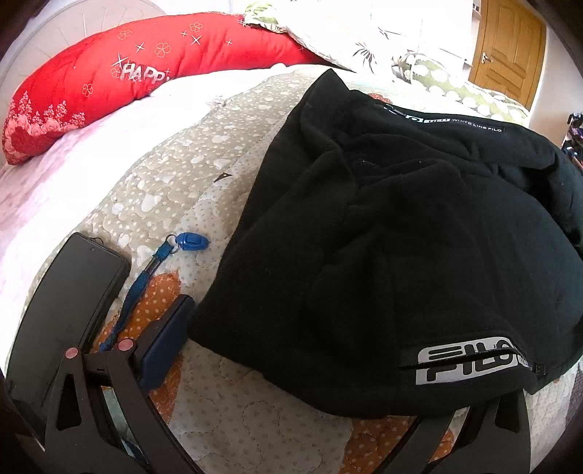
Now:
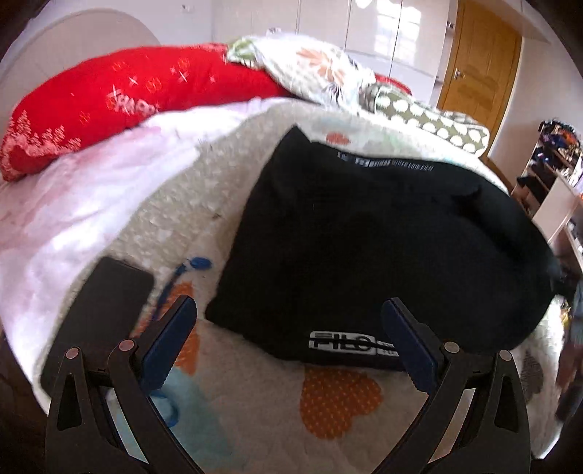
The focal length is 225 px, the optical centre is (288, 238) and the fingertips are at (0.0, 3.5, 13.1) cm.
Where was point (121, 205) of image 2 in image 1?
[110, 172]
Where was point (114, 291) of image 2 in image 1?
[77, 281]
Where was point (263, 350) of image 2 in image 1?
[286, 391]
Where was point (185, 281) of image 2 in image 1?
[169, 270]
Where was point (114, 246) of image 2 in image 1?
[91, 219]
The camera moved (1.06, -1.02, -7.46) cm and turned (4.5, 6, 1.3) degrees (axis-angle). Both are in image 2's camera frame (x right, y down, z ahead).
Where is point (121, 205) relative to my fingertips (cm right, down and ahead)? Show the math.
Match in image 1: (110, 172)
Lens distortion: too large to triangulate
Estimated depth: about 23.5 cm
Right of the camera: about -22.2 cm
Down from the camera: about -4.3 cm
From the fingertips = (right, down, depth) - fingertips = (-22.2, -4.3, 23.5) - (0.0, 3.5, 13.1) = (-22.2, -7.8, 10.4) cm
Between the fingers? no
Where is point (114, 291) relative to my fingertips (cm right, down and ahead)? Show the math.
Match in image 1: (77, 281)
Lens distortion: too large to triangulate
Estimated depth: about 15.5 cm
Right of the camera: about -15.8 cm
Down from the camera: about 4.8 cm
From the fingertips = (right, down, depth) - fingertips = (-15.8, 4.8, 15.5) - (0.0, 3.5, 13.1) = (-15.8, 1.3, 2.4) cm
Between the fingers? no
